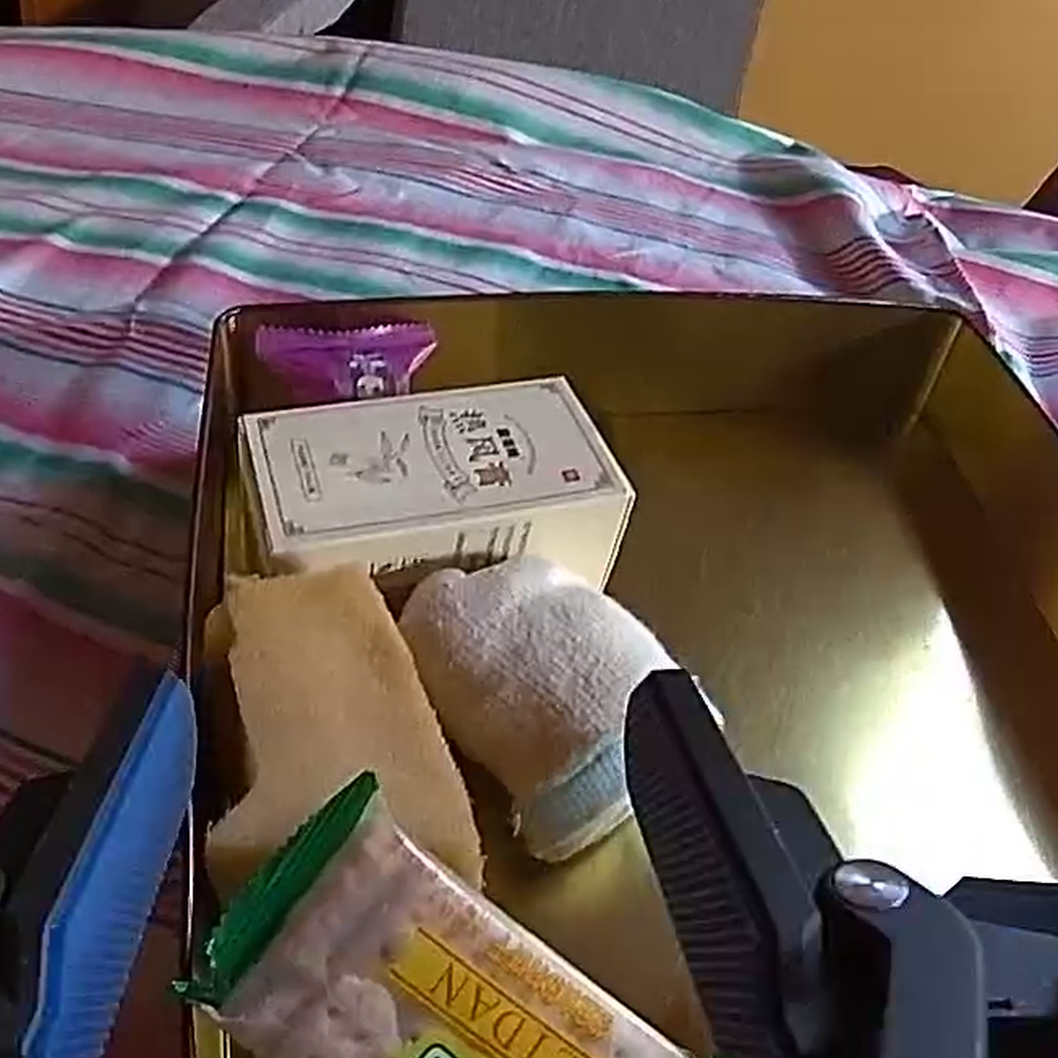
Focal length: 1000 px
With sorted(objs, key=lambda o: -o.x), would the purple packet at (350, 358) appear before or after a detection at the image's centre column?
After
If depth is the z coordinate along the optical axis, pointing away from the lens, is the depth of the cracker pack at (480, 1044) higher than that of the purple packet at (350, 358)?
No
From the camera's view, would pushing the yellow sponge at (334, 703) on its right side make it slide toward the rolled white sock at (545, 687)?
No
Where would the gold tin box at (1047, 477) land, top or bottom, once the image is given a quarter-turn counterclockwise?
Top
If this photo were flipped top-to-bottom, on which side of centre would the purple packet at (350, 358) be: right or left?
Left
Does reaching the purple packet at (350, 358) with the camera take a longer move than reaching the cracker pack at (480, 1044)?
Yes
